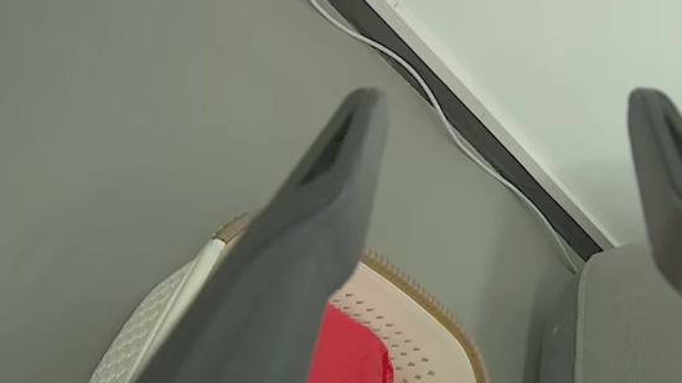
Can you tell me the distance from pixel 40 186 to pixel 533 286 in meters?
0.577

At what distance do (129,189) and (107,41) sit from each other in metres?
0.123

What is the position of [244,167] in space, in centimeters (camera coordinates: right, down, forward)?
(-8.4, -2.3, 58.0)

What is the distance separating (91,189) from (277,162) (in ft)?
0.533

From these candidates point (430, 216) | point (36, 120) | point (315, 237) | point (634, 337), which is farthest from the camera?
point (430, 216)

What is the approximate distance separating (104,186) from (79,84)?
81 mm

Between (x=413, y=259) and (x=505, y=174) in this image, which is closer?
(x=413, y=259)

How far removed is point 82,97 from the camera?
50.6 cm

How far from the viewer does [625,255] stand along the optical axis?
678 millimetres

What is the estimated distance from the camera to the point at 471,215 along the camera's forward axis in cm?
76.8

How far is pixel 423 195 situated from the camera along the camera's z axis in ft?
2.365

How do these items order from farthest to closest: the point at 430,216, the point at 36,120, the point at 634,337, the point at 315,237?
the point at 430,216 → the point at 634,337 → the point at 36,120 → the point at 315,237

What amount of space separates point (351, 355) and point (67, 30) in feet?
1.091

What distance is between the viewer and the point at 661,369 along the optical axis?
1.847ft

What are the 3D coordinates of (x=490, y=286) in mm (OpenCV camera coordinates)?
(178, 116, 748)

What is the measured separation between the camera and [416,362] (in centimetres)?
52.9

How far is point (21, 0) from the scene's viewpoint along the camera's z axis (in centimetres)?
49.4

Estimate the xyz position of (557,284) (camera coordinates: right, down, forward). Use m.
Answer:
(0.296, 0.133, 0.842)

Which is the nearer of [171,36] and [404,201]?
[171,36]

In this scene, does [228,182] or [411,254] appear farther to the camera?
[411,254]

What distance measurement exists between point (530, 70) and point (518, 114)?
0.076 m

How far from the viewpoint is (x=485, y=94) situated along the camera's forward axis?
2.465 feet

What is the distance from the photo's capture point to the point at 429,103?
0.775 meters
